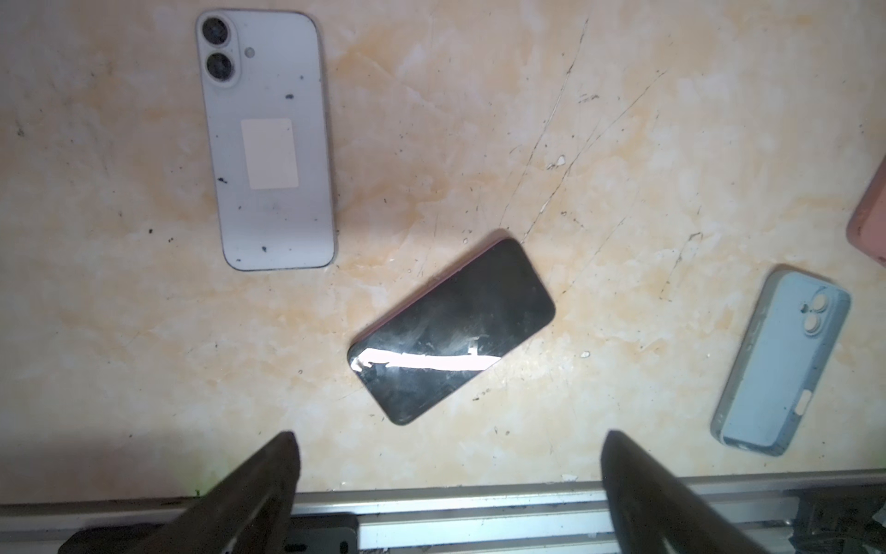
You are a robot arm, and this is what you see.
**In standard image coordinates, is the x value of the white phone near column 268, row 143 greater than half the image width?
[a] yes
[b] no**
[b] no

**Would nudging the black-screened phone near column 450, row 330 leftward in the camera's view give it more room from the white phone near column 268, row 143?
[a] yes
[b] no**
[b] no

